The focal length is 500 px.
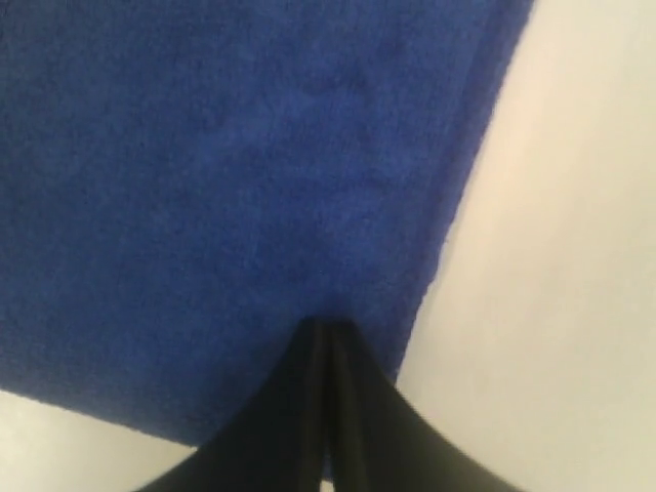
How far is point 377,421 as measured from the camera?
0.076m

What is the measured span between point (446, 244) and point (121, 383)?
0.083 metres

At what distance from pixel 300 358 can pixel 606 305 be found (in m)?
0.069

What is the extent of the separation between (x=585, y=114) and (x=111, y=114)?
0.103 metres

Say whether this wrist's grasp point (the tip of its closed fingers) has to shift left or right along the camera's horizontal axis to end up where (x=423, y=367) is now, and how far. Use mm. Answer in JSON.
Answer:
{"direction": "right", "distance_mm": 23}

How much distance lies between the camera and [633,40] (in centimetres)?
10.3

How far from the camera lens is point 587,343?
0.114m

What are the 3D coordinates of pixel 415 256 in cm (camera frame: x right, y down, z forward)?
(2.0, 0.7, 11.4)

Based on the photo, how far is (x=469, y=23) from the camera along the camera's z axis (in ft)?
0.348

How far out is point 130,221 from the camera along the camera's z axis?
11.8cm

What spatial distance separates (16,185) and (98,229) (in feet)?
0.068

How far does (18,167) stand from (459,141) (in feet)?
0.326

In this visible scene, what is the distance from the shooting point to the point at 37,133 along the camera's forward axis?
0.115 meters

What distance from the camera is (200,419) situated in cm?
12.2

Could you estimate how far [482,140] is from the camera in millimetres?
109

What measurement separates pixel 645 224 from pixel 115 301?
12.0 centimetres

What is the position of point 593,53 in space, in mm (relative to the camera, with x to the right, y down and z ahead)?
(54, -35, 104)

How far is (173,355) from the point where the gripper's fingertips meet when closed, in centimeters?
3.6

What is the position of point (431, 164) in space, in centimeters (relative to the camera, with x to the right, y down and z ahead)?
(2.3, -1.3, 11.1)

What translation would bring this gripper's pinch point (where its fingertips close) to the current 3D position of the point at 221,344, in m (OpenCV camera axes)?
(-0.024, -0.003, 0.000)

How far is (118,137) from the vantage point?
0.115 meters
